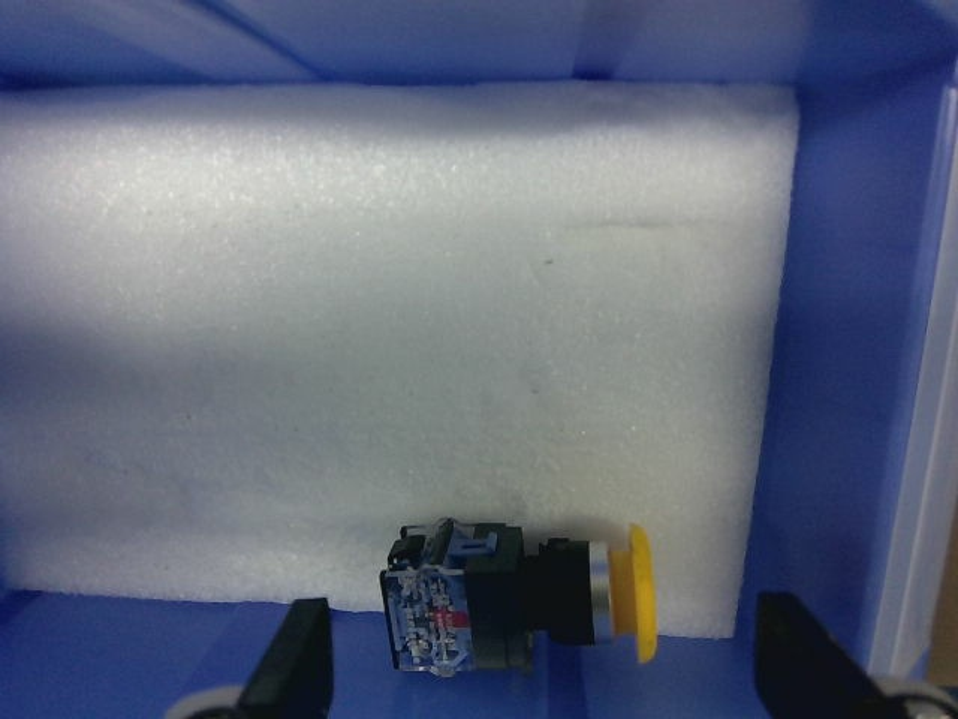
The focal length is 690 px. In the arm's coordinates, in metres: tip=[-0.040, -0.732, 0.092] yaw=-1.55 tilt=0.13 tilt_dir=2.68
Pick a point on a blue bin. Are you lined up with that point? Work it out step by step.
Blue bin: pixel (856, 490)
Where the gripper would land: (534, 499)
Offset right in the picture ≈ 0.083 m
Offset up in the picture ≈ 0.018 m
Picture right, in the arm's axes = (cos(yaw), sin(yaw)) = (cos(-1.55), sin(-1.55)) = (0.021, -1.000)
Picture up, in the arm's axes = (-sin(yaw), cos(yaw)) = (1.000, 0.021)
Move = offset right × picture right + offset up × picture up = 0.083 × (0.021, -1.000) + 0.018 × (1.000, 0.021) = (0.020, -0.083) m
Goal = tip + move = (-0.040, -0.732) + (0.020, -0.083) = (-0.020, -0.815) m
Distance to move = √(0.020² + (-0.083)²) = 0.085 m
Lined up (within 0.02 m)? 0.085 ≥ 0.02, so no
